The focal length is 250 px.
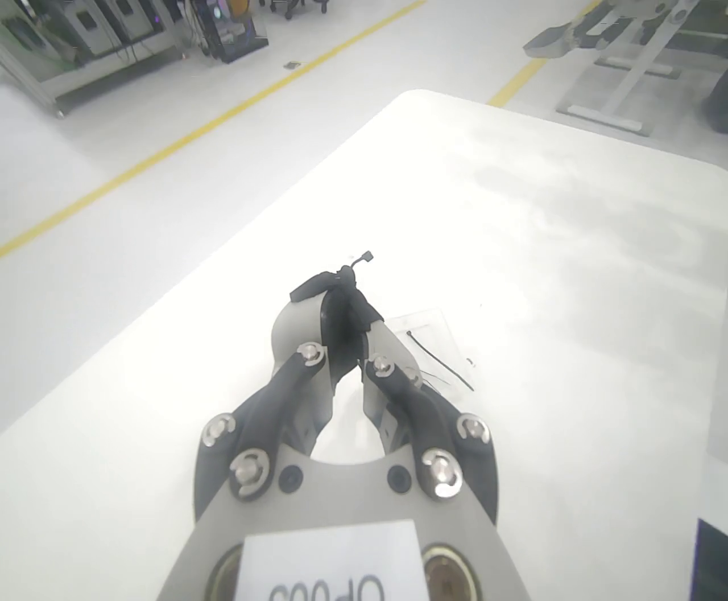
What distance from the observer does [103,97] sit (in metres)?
2.081

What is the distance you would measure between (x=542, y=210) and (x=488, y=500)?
17.95 inches

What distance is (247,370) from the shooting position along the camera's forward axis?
30.4 centimetres

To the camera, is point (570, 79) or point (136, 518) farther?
point (570, 79)

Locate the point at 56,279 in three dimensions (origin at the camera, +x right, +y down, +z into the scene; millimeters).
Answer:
(-1463, -97, 1264)

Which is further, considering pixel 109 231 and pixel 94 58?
pixel 94 58

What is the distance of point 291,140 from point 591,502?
6.414ft

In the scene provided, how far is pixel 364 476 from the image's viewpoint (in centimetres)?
6.2

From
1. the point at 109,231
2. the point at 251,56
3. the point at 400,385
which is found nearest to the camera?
the point at 400,385

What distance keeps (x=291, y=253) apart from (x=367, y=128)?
13.11 inches

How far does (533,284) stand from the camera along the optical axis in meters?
0.330

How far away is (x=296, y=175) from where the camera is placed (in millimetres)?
1486

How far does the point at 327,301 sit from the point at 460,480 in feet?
0.248

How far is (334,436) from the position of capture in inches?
10.39

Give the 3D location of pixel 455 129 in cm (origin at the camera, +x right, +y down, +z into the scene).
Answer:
(20.7, -33.1, 49.7)

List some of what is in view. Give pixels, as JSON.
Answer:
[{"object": "zip tie", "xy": [365, 257]}]

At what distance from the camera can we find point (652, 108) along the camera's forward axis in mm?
1552

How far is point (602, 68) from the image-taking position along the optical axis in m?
1.797
